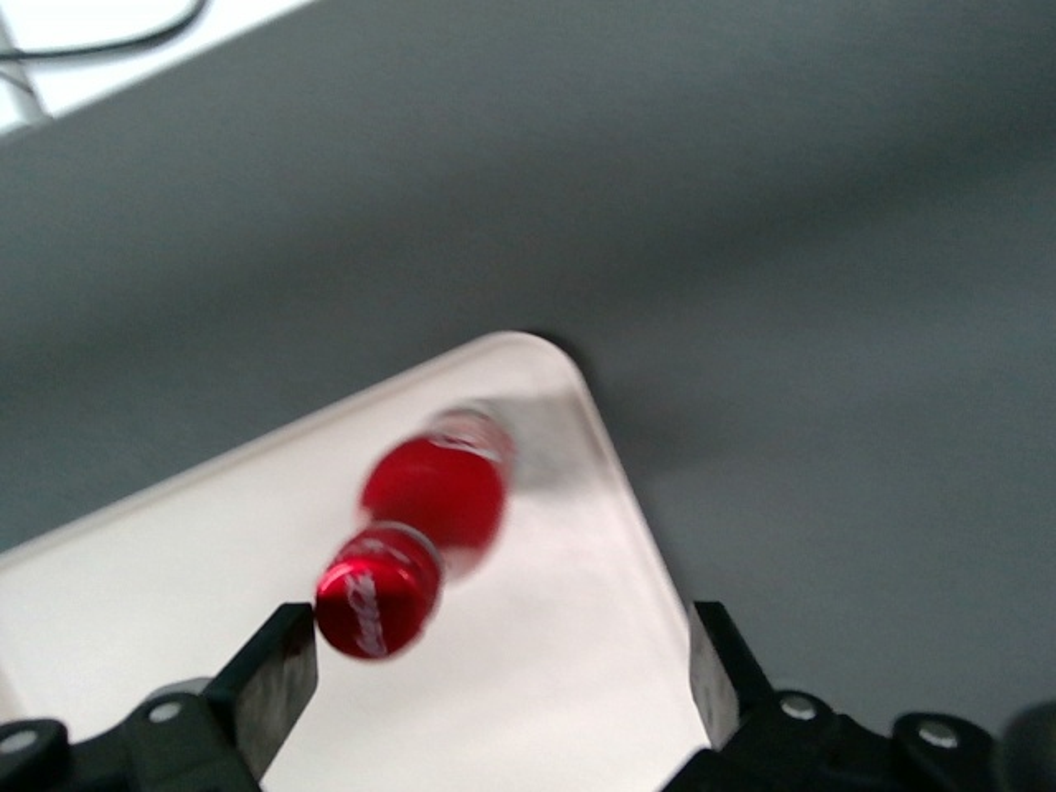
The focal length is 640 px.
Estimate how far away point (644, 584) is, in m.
0.327
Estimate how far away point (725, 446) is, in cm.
32.1
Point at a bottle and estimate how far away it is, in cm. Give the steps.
Position in the image: (434, 494)
Edges: (359, 506), (478, 562)
Span in pixels = √((478 − 359)² + (562 − 506)²) = 132 px
Actual span ≈ 4.2 cm
Depth = focal length × actual span ÷ span in pixels = 640 × 4.2 ÷ 132 = 20.4 cm
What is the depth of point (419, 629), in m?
0.141
